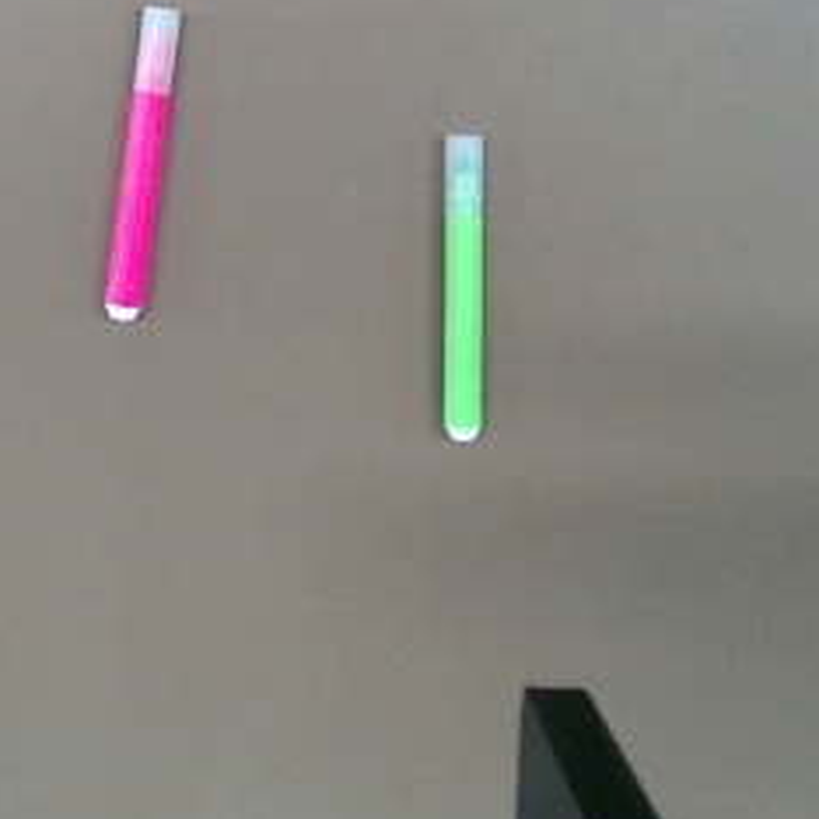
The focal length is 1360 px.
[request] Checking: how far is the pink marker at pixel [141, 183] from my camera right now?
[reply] about 22.7 in
